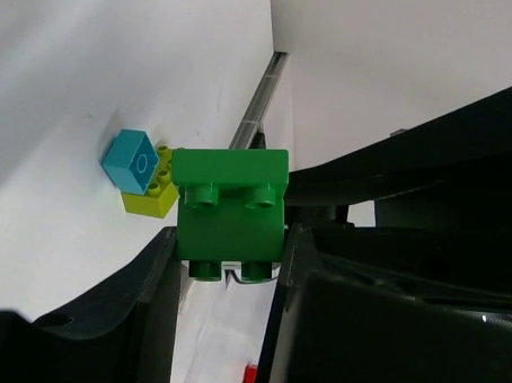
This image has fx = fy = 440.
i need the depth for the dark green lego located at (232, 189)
roughly 0.126 meters
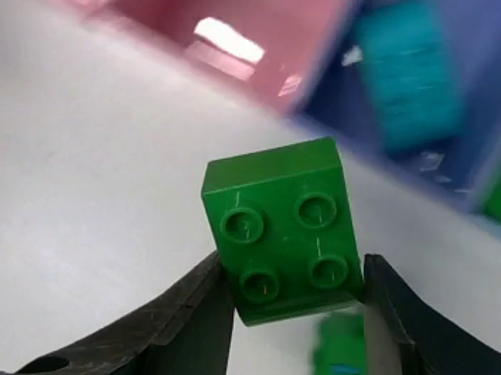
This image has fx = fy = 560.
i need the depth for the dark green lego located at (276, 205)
roughly 0.128 meters
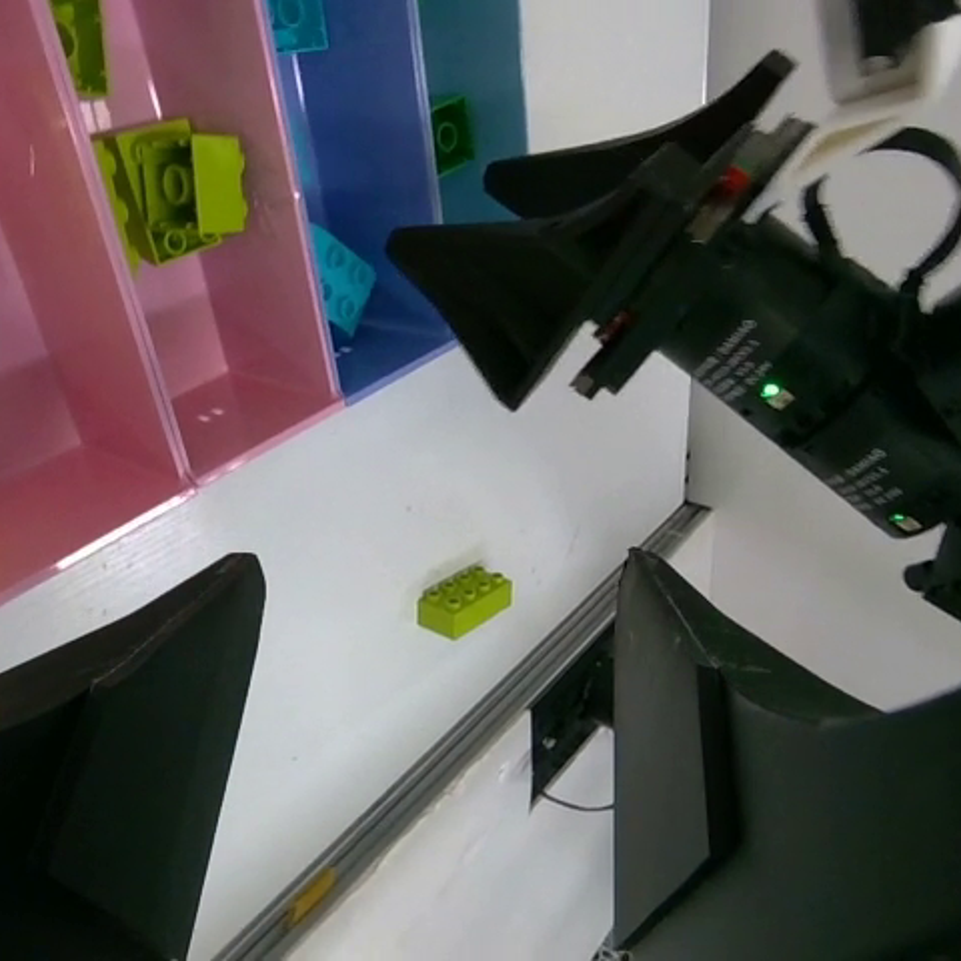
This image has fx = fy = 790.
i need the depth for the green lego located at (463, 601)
roughly 0.513 meters
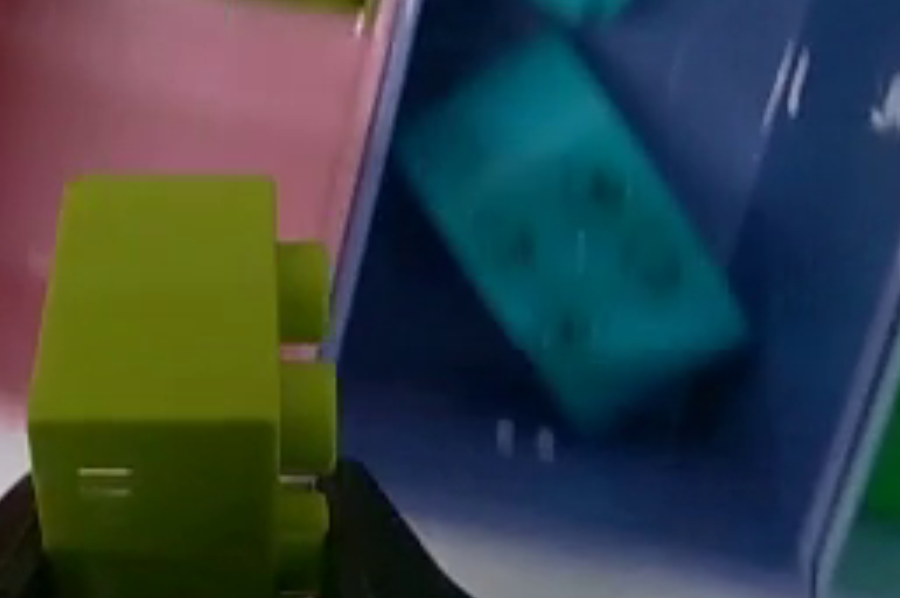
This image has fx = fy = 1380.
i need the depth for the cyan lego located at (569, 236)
roughly 0.214 meters
